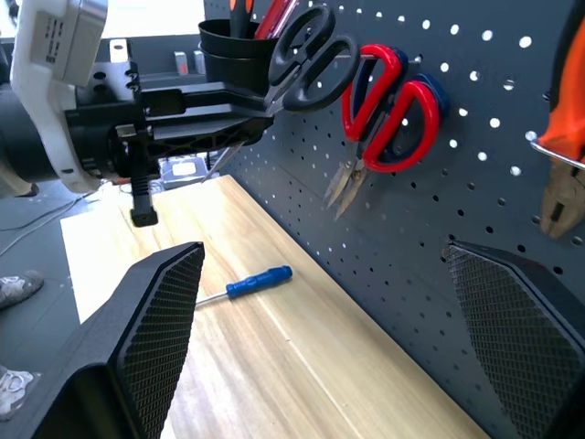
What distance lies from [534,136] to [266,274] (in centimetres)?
31.6

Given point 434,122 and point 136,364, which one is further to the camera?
point 434,122

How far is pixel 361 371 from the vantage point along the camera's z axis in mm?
360

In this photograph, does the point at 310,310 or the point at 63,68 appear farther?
the point at 310,310

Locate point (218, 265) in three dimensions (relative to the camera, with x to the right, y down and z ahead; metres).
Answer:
(-0.093, 0.060, 0.476)

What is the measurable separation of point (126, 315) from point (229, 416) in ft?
0.99

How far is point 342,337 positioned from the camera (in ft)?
1.28

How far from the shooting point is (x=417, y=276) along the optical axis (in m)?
0.33

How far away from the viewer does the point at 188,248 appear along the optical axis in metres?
0.10

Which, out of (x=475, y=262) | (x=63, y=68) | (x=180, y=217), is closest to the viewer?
(x=475, y=262)

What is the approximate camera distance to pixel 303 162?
43.2 cm

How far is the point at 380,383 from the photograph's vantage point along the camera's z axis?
35.0 cm

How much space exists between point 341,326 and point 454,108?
0.850 ft

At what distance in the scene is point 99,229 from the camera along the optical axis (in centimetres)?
53.4

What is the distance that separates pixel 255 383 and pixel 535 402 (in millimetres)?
315

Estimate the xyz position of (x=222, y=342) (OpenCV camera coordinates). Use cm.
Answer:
(-7.0, 13.0, 38.2)

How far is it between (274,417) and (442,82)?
0.30 metres

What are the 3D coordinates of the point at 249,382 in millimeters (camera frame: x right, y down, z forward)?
(-38, 157, 347)

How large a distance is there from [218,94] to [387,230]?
0.20 metres

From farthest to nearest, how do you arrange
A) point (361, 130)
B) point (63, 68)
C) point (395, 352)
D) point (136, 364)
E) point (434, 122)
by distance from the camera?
point (395, 352), point (361, 130), point (434, 122), point (63, 68), point (136, 364)

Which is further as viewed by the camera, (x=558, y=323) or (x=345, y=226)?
(x=345, y=226)

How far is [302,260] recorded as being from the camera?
48.9 centimetres

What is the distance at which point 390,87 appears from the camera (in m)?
0.26
